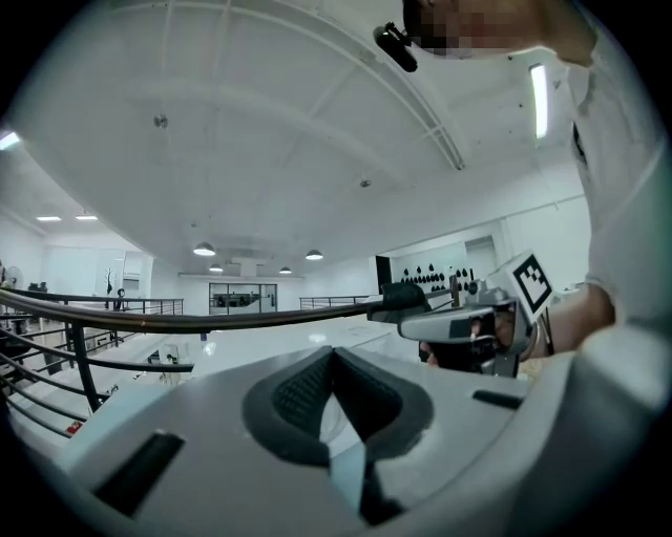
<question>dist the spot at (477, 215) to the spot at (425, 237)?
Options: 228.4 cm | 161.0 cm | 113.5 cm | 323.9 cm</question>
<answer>113.5 cm</answer>
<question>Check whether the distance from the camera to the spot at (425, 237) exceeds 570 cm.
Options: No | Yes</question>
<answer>No</answer>
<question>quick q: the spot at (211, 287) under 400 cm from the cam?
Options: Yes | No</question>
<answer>No</answer>
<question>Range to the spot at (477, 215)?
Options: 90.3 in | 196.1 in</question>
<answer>90.3 in</answer>
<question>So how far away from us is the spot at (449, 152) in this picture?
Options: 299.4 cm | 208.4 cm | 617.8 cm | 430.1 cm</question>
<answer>208.4 cm</answer>
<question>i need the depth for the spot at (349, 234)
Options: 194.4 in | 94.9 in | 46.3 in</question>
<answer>194.4 in</answer>
